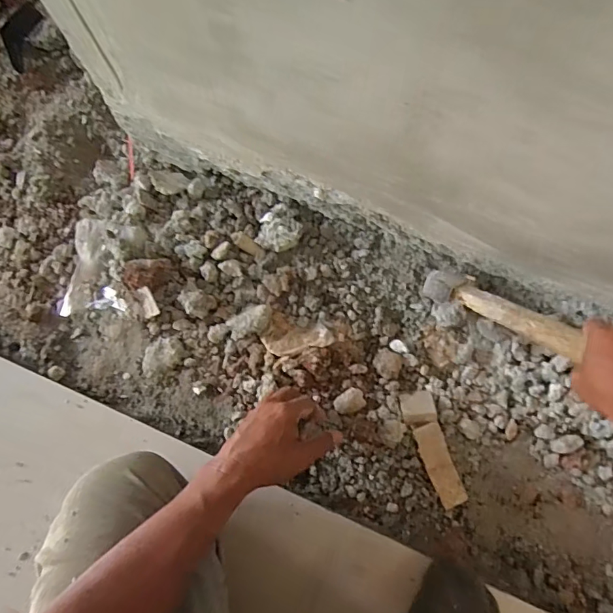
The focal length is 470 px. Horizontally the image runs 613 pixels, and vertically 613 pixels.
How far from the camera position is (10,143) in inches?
27.81

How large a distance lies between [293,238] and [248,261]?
0.235 ft

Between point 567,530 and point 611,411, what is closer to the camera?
point 611,411

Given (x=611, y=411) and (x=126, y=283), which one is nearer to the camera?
(x=611, y=411)

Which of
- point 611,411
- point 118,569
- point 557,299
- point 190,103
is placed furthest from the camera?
point 557,299

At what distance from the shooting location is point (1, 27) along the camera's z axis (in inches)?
29.58

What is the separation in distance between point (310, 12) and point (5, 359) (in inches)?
21.72

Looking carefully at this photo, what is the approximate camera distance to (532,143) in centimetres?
35.6

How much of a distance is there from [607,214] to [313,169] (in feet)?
0.960

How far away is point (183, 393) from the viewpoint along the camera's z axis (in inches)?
23.53

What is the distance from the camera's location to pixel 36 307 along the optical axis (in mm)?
637

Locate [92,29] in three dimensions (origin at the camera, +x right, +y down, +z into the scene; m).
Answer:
(-0.206, -0.267, 0.453)

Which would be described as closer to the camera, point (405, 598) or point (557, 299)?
point (405, 598)

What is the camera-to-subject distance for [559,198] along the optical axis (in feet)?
1.337

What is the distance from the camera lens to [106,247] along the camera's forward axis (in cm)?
61.9

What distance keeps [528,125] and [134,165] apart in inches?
21.01

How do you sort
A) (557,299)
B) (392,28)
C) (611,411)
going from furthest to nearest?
(557,299) > (611,411) > (392,28)

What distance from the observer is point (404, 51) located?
32.4 cm

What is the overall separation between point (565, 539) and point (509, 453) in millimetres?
108

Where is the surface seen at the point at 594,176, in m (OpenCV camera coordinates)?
(0.220, -0.100, 0.360)

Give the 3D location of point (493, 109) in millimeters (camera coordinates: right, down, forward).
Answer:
(135, -142, 340)

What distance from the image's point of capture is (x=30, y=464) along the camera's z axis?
1.853 feet

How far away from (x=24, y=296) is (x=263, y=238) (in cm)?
33.7
